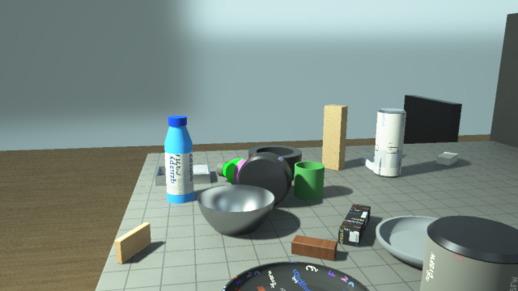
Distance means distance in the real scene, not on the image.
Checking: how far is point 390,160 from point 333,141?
5 inches
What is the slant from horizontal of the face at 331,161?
90 deg
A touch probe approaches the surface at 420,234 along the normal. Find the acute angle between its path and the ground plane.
89 deg
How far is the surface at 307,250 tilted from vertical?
0 deg
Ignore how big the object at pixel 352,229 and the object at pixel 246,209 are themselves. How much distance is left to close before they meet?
4 inches
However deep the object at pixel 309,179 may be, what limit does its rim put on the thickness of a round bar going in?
2 inches
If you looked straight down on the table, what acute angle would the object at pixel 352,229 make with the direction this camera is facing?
24 deg
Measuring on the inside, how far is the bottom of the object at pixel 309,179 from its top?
2 inches
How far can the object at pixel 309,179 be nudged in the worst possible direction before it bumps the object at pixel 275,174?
1 inch
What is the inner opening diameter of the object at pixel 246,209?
4 inches
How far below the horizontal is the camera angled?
13 deg
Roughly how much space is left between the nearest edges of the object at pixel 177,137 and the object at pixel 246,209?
3 inches
